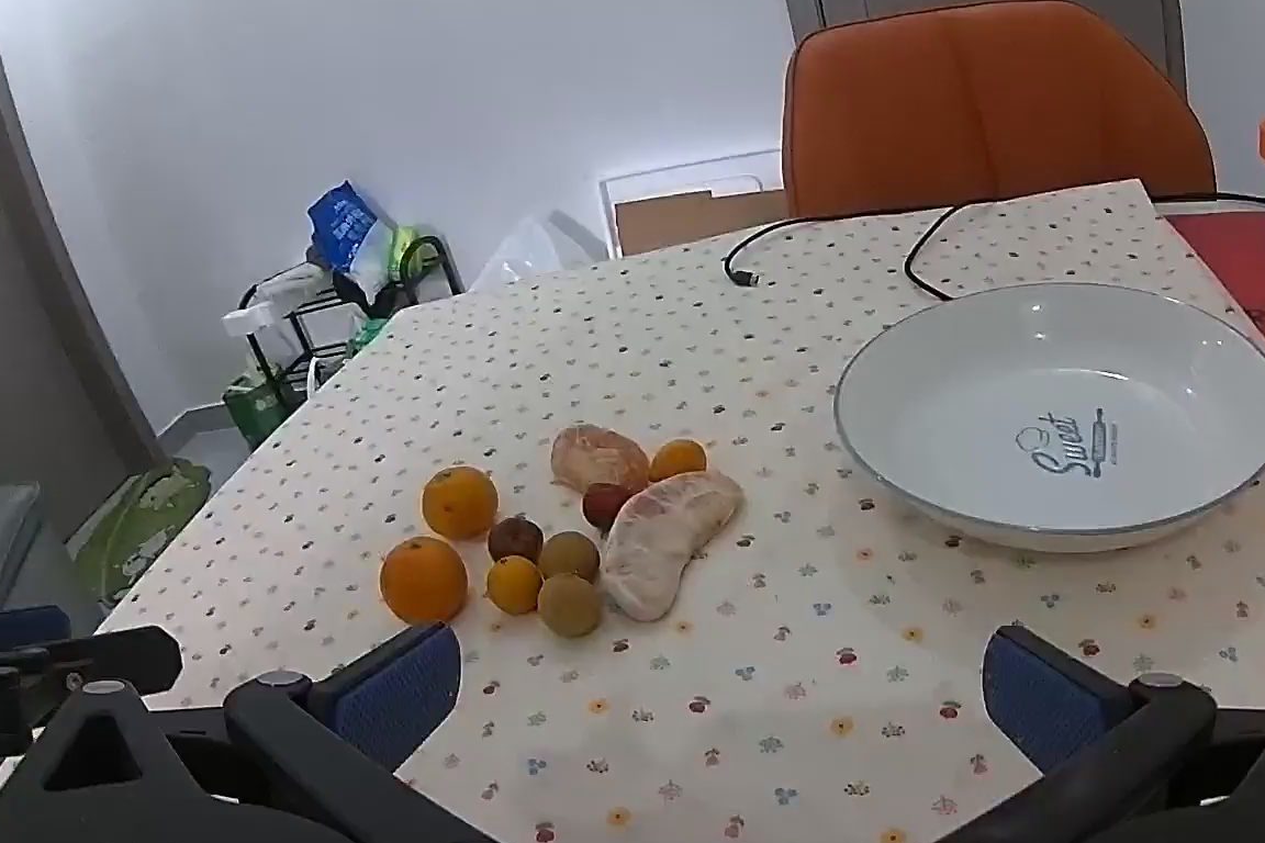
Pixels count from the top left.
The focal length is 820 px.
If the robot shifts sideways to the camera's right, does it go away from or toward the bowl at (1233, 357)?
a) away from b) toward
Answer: b
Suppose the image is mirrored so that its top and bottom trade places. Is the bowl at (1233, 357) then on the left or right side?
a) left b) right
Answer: b
